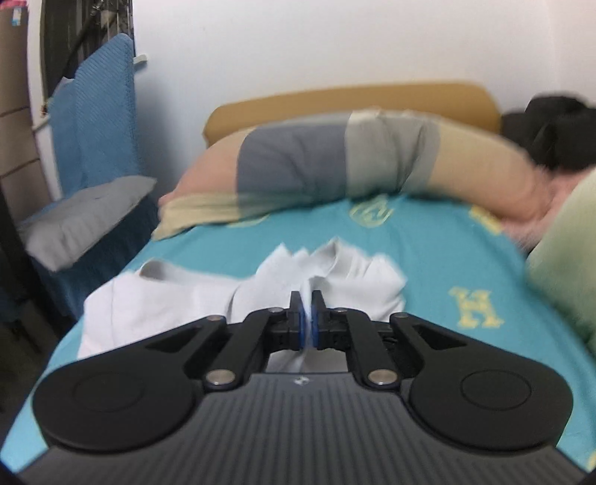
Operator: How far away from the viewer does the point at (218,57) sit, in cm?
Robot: About 72.4 cm
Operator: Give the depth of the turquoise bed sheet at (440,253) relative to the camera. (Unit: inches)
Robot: About 10.8 in
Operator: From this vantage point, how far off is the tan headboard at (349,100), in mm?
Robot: About 643 mm
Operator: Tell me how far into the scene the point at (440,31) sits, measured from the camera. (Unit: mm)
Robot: About 582 mm
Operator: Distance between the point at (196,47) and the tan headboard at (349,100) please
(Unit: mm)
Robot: About 547 mm
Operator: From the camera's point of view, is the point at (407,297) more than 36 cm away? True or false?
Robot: False
